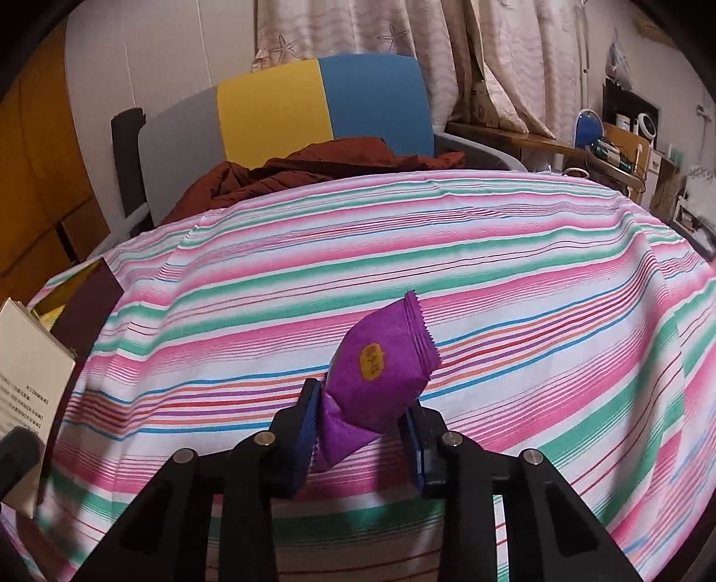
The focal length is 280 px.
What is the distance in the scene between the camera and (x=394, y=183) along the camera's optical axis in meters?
0.363

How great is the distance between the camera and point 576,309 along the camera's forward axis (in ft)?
0.508

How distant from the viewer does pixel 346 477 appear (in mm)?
99

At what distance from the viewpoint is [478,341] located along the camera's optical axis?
147 millimetres

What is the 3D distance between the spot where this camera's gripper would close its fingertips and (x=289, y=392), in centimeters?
3.5

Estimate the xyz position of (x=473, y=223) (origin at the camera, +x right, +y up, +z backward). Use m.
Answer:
(0.122, 0.094, -0.259)

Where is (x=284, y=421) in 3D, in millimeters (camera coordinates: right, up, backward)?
(-24, -37, -86)

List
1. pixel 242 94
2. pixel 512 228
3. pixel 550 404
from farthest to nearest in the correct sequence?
pixel 242 94, pixel 512 228, pixel 550 404

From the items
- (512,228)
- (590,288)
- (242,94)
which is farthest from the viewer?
(242,94)

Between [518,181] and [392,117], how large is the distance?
641mm

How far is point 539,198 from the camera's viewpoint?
1.015 ft

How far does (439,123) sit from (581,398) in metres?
1.218

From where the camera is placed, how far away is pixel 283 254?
24.1 cm

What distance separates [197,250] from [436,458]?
1.071 ft

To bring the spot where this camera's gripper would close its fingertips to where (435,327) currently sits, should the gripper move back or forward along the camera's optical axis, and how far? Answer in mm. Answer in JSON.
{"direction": "forward", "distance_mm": 30}

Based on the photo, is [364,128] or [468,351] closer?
[468,351]

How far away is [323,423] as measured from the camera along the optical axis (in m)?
0.095

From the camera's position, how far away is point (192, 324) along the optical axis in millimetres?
183

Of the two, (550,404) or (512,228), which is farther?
(512,228)

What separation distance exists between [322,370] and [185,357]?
0.323 feet

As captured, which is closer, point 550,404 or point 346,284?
point 550,404

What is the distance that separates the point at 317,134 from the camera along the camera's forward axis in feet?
2.537

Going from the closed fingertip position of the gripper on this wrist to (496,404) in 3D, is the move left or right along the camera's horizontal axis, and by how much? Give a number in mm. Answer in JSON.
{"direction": "right", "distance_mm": 66}

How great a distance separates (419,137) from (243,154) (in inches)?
24.54

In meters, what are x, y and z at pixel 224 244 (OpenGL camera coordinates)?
(-0.147, 0.077, -0.276)

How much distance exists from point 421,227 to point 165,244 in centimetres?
34.2

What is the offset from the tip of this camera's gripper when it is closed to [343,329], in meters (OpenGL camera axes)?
(-0.009, 0.027, -0.036)
